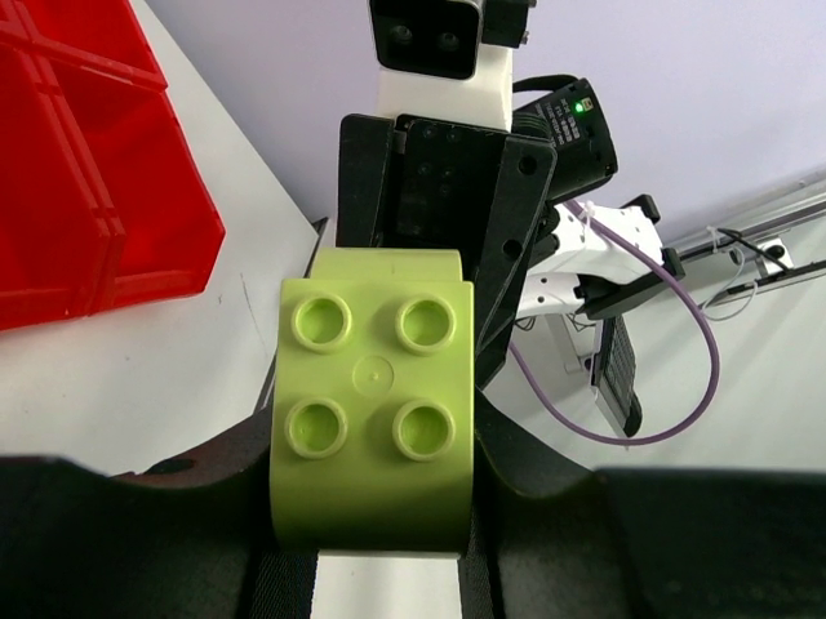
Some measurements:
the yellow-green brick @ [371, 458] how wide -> To fit around the yellow-green brick @ [371, 458], the fingers should spread 3.2 centimeters.
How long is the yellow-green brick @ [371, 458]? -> End to end, the yellow-green brick @ [371, 458] spans about 5.7 centimeters.
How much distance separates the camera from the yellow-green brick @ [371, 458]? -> The depth of the yellow-green brick @ [371, 458] is 8.2 centimeters.
